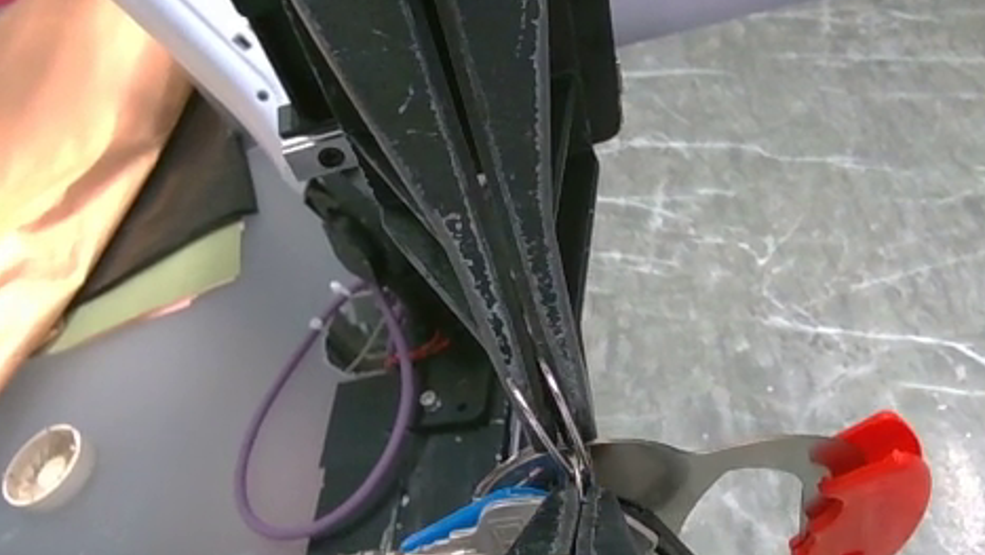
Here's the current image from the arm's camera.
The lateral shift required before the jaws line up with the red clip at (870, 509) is 62 mm right.
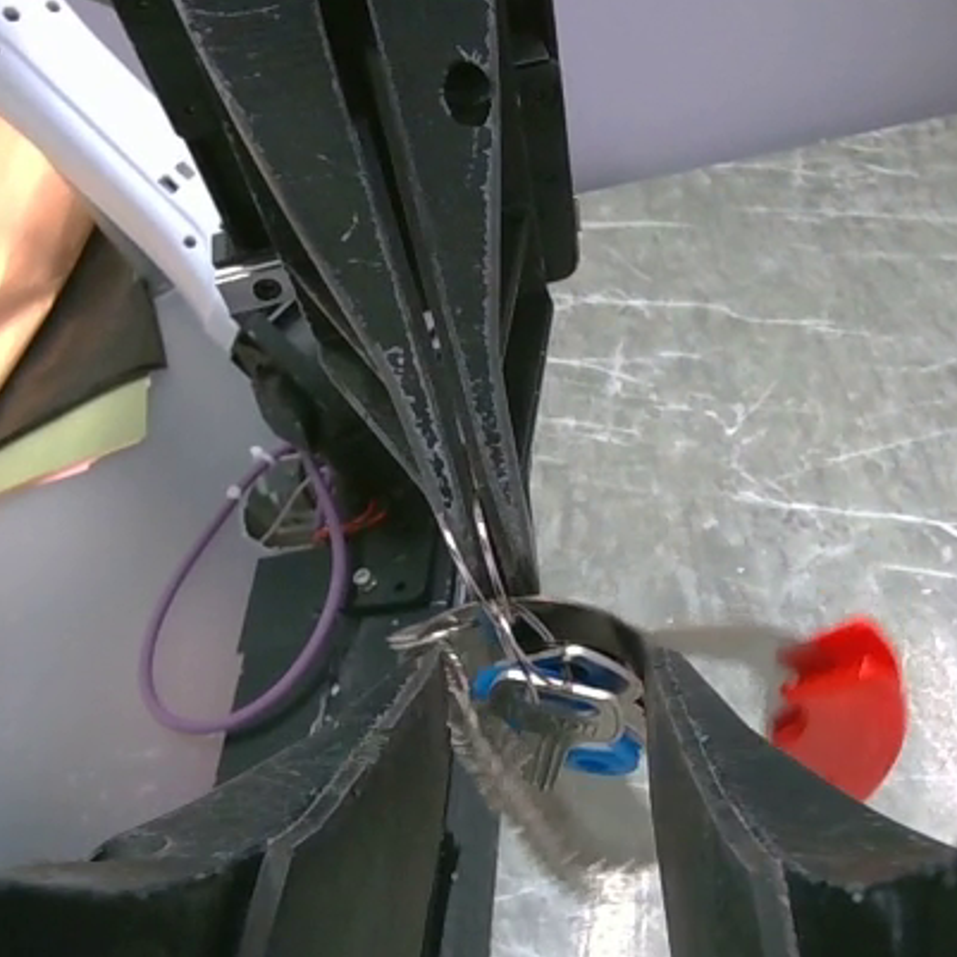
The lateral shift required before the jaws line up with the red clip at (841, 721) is 58 mm right.
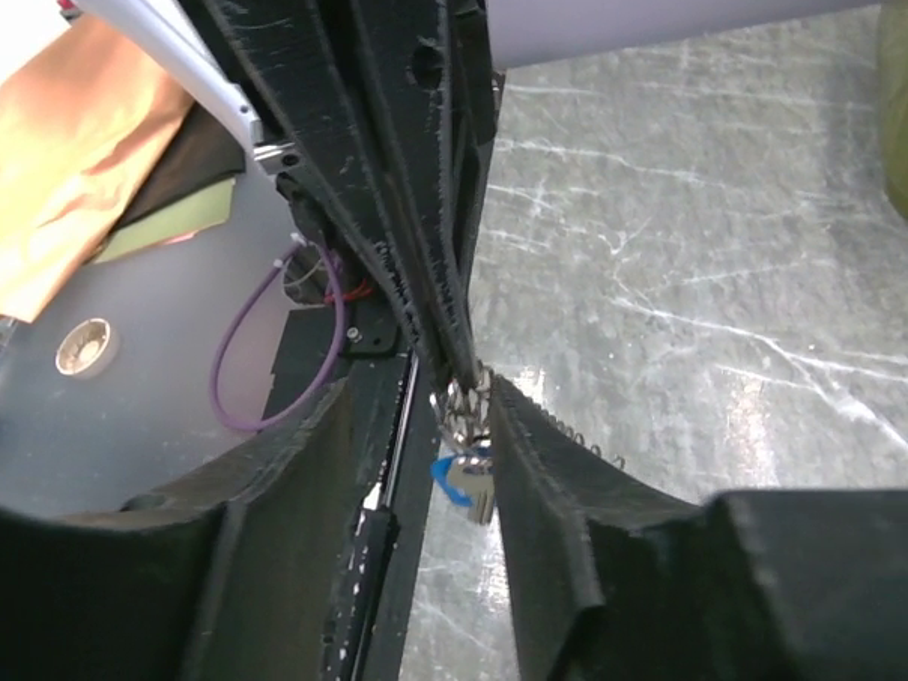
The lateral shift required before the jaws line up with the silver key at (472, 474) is 15 mm right.
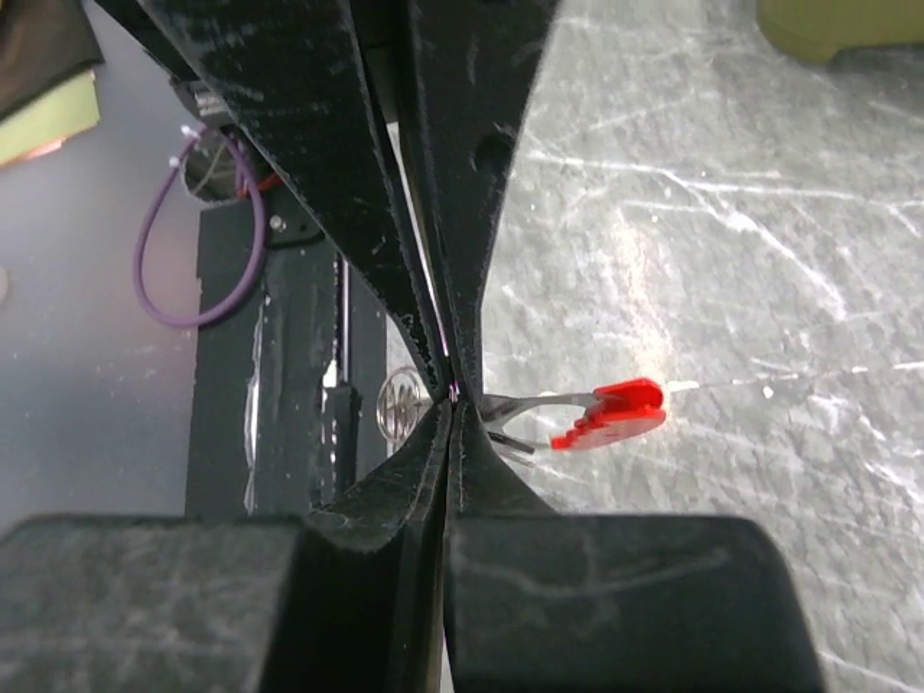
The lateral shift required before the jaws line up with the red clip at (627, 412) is 53 mm right.
